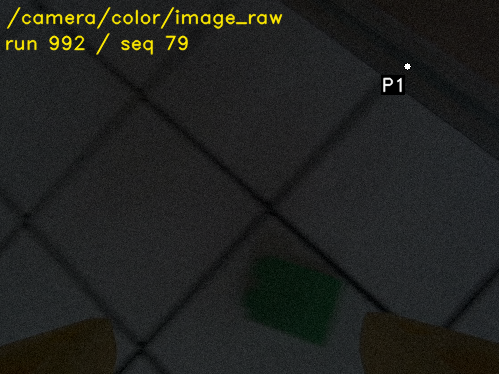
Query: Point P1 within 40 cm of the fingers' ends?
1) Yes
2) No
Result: 1
